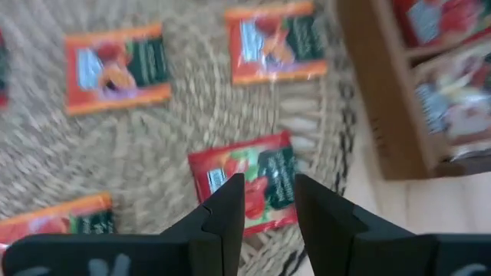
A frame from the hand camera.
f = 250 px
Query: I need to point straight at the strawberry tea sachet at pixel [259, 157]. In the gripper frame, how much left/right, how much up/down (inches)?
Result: Shift 0.1 inches left and 0.8 inches down.
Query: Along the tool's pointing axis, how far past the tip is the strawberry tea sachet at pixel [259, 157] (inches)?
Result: That'd be 2.8 inches.
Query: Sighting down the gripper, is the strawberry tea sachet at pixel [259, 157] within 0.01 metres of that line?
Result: no
